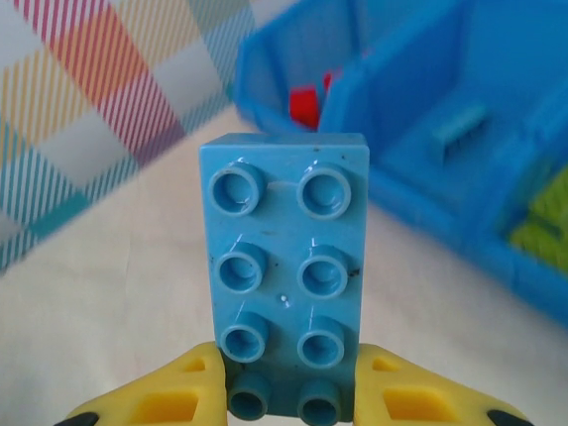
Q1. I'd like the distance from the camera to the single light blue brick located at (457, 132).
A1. about 385 millimeters

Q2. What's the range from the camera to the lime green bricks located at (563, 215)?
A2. about 324 millimeters

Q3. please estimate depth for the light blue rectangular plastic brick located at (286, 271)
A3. about 79 millimeters

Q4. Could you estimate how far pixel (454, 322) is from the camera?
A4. about 317 millimeters

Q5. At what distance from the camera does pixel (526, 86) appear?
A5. about 420 millimeters

